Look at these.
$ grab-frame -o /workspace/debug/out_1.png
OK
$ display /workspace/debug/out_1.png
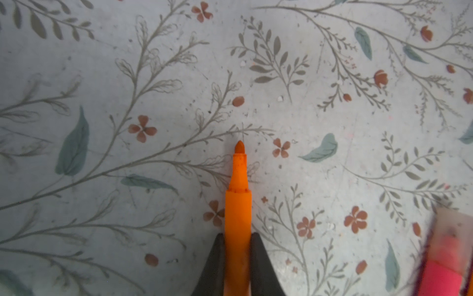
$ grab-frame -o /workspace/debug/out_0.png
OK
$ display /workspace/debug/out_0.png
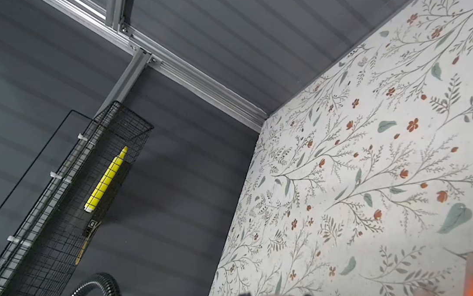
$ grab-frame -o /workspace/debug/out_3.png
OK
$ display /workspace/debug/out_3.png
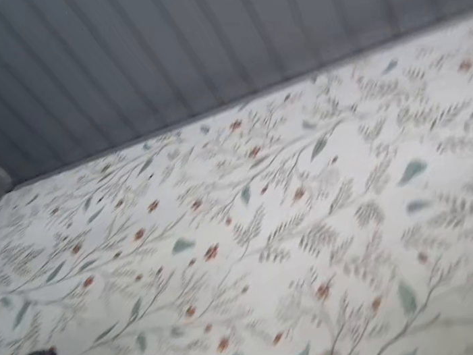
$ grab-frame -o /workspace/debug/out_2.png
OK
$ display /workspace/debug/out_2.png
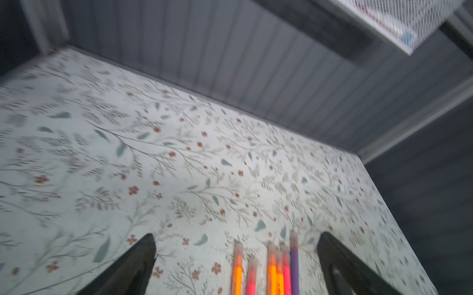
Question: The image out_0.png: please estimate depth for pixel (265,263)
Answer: Roughly 50.2 cm.

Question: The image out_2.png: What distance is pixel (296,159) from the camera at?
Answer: Roughly 56.1 cm.

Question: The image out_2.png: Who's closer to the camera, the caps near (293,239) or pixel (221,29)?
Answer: The caps near (293,239).

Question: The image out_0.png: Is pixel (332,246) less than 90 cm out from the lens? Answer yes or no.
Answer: Yes.

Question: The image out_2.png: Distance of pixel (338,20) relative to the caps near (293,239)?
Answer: Roughly 52.8 cm.

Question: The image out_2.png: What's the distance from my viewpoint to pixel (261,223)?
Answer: Roughly 37.0 cm.

